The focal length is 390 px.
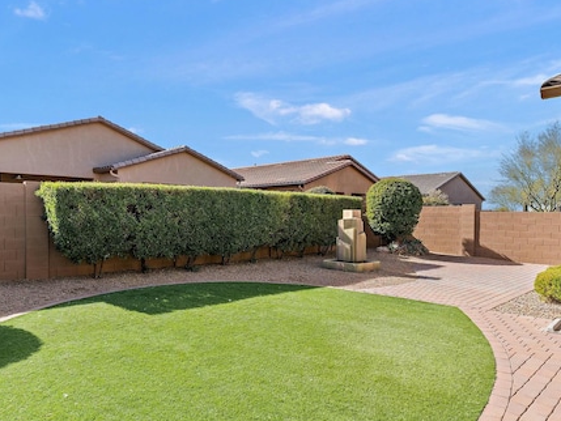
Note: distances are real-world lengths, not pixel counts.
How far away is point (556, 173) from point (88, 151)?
31807 millimetres

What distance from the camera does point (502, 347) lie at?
6.05 m

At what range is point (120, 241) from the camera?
9830 millimetres

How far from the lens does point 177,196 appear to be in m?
11.1

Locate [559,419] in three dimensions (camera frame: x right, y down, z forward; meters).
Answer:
(2.69, 2.04, 3.99)

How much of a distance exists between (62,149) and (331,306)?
15.3 meters

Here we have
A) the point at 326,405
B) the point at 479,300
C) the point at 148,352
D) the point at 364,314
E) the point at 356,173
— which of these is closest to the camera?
the point at 326,405

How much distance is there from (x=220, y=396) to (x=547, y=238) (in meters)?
16.6

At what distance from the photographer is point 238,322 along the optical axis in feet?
21.5

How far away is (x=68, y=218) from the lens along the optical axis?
8936 mm

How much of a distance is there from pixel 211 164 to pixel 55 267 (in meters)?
12.2

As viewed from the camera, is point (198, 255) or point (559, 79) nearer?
point (559, 79)

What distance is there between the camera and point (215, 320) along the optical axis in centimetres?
655

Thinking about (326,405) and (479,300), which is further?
(479,300)

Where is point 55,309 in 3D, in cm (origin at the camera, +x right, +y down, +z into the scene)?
(-421, 184, 688)

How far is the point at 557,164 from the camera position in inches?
1190

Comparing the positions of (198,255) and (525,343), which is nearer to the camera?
(525,343)

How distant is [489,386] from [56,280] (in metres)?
9.39

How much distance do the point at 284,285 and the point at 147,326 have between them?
4715mm

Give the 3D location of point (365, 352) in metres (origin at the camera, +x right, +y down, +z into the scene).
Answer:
(1.14, 1.95, 5.42)

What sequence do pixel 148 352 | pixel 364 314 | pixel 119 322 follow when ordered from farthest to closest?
pixel 364 314
pixel 119 322
pixel 148 352

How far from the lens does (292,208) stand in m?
14.7

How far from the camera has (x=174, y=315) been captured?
679 centimetres
